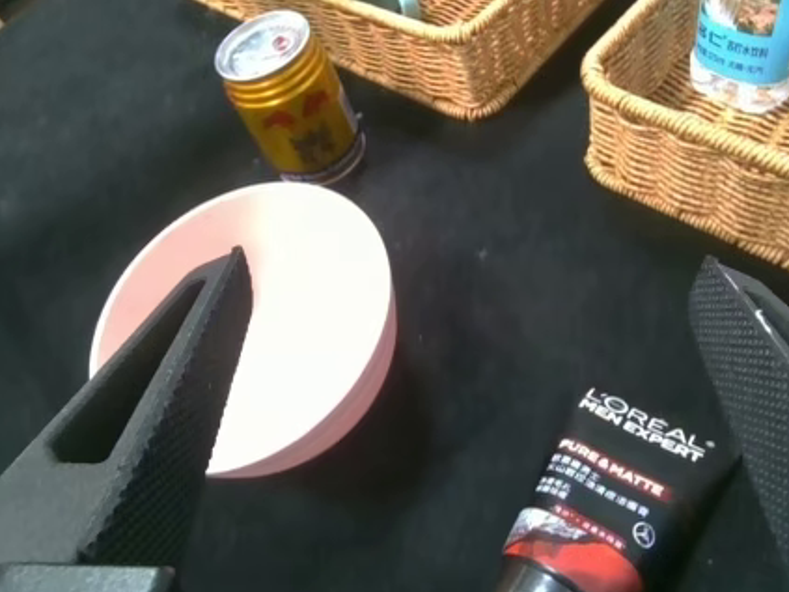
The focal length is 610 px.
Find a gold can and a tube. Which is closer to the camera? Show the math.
Gold can: at (282, 83), depth ≈ 34.2 cm
Tube: at (635, 469), depth ≈ 25.0 cm
Compare the depths: 25.0 < 34.2
Answer: tube
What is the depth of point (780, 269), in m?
0.298
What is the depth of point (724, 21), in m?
0.308
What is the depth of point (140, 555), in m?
0.080
